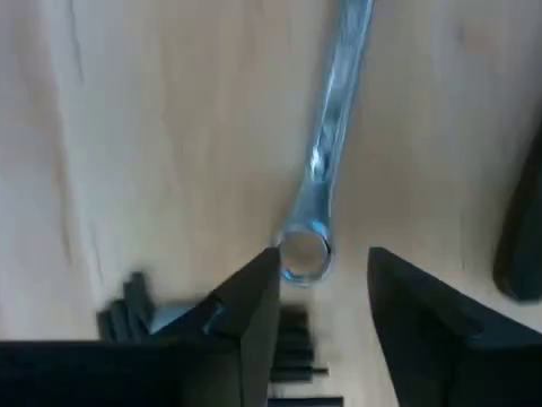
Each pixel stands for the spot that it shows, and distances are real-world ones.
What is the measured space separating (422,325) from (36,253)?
6.06 inches

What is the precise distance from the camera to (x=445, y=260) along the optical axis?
12.3 cm

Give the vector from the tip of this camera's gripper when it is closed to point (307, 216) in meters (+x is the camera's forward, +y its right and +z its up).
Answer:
(0.018, -0.007, 0.013)

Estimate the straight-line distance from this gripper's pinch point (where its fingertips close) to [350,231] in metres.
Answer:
0.02

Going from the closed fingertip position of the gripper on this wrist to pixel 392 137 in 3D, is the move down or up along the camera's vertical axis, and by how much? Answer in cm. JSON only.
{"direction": "up", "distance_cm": 4.0}

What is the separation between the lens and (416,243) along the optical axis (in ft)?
0.41

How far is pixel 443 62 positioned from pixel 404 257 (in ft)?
0.21

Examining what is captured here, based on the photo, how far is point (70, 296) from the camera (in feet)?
0.52

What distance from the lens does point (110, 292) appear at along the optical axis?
0.15 m

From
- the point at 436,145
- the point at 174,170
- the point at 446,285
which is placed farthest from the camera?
the point at 174,170

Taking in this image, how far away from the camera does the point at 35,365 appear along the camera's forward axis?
0.04m

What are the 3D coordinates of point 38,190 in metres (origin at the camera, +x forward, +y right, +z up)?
(0.152, -0.091, 0.005)

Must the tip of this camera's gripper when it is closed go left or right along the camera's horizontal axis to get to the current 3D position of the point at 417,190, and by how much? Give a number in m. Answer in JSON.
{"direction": "right", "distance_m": 0.030}

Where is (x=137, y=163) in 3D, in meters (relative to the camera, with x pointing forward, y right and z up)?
(0.141, -0.049, 0.015)

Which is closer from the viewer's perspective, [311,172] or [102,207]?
[311,172]

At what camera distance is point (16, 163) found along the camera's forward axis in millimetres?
152

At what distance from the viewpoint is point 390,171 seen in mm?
121

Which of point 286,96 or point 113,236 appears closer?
point 286,96

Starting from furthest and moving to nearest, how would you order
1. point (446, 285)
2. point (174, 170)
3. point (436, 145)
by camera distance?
1. point (174, 170)
2. point (436, 145)
3. point (446, 285)

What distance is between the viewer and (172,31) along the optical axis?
12.8cm

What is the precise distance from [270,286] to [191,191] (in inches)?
2.62

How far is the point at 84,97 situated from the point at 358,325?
0.13 m

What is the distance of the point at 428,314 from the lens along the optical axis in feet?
0.22

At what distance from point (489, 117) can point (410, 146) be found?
2.6 centimetres

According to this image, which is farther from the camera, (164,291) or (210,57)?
(164,291)

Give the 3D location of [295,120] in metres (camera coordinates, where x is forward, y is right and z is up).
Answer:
(0.124, 0.009, 0.028)

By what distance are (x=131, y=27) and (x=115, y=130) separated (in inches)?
1.44
